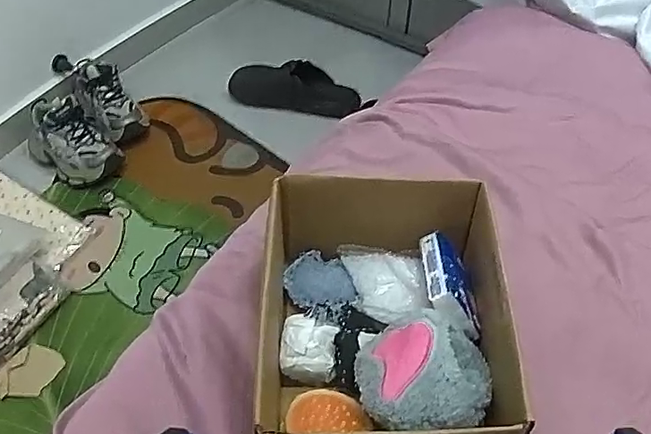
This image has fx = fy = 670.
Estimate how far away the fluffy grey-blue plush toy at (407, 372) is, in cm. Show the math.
Physical span ≈ 8.1 cm
Edge pixels: (356, 376), (488, 368)
Apparent span = √((488 − 356)² + (376 − 368)²) = 132 px
Distance = focal length × physical span ÷ apparent span = 670 × 8.1 ÷ 132 = 41.1 cm
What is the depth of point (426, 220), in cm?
49.6
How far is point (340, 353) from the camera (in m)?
0.449
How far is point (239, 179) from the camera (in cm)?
122.2
